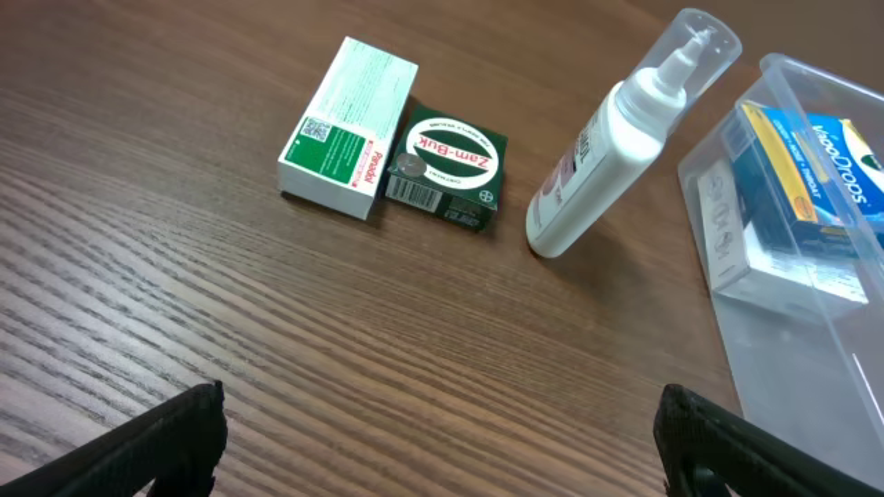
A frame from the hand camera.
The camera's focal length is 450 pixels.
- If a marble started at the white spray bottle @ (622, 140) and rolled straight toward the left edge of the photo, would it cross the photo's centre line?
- Yes
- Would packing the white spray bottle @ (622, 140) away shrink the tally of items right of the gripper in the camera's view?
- Yes
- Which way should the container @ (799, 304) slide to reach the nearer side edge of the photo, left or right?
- Right
